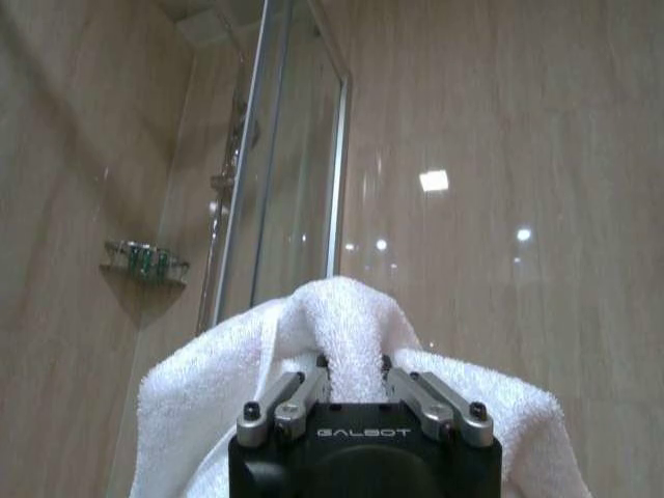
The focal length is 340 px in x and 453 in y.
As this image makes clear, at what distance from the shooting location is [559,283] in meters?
0.937

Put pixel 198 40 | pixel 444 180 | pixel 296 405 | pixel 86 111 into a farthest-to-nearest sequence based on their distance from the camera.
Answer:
pixel 198 40, pixel 86 111, pixel 444 180, pixel 296 405

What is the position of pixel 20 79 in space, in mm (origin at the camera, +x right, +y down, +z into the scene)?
(-1052, -420, 1132)

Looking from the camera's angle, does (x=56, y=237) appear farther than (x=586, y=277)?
Yes

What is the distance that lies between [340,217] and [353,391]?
1.058 metres

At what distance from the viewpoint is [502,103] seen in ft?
3.689

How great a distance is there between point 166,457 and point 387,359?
0.451 feet

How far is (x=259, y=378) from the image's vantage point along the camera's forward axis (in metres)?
0.210

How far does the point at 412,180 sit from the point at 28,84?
1.338 m

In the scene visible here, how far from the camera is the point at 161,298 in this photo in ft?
4.852

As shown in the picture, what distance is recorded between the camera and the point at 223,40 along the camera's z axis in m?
1.734

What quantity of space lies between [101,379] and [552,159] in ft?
5.662

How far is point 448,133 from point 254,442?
1.184 meters

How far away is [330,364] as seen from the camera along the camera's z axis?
0.641 feet

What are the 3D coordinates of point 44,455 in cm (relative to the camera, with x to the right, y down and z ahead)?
(-99.3, 53.8, 114.3)

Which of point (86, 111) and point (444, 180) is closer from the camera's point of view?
point (444, 180)

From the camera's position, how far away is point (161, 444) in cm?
19.6

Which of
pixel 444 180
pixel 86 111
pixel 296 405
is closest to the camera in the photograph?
pixel 296 405

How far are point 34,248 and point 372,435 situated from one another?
1.447 meters

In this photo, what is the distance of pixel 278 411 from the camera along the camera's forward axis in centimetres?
13.4

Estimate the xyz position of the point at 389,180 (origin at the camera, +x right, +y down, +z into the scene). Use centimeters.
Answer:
(19.8, -18.4, 120.9)

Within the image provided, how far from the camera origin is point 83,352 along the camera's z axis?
1.269 metres

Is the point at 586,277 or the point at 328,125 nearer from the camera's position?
the point at 586,277
